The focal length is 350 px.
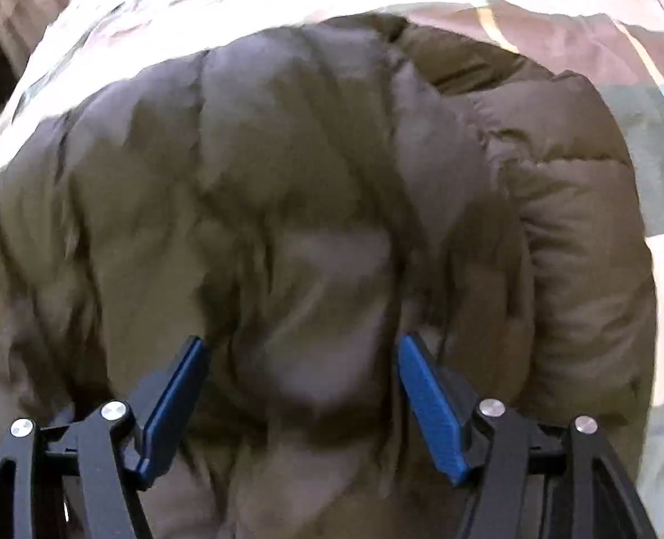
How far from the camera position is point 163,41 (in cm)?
35.3

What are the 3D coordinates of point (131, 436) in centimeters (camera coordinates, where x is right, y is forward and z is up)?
(-4.6, 6.6, -4.0)

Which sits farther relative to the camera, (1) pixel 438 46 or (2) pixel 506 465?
(1) pixel 438 46

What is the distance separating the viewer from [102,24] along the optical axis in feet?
1.440

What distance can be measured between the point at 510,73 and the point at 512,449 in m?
0.257

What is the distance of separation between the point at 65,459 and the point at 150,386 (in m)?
0.033

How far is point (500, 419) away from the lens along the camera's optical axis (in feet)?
0.233

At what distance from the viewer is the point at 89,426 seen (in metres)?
0.061

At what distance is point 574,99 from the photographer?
161 mm

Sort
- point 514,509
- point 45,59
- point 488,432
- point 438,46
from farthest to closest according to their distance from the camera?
1. point 45,59
2. point 438,46
3. point 488,432
4. point 514,509

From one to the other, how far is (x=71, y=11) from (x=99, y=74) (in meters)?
0.644

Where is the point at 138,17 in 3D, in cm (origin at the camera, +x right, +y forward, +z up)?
(-31.4, 40.0, 41.9)

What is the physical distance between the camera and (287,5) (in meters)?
0.321

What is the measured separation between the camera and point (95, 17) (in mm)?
476

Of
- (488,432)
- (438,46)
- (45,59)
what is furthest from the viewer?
(45,59)

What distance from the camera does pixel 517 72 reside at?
0.209 meters

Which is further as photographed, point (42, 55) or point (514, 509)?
point (42, 55)

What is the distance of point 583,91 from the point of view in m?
0.160

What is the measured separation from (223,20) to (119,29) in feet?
0.827

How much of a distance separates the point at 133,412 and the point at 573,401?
18.6cm

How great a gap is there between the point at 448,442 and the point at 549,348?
4.09 inches

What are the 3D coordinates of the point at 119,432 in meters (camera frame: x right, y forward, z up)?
(-0.049, 0.064, -0.039)
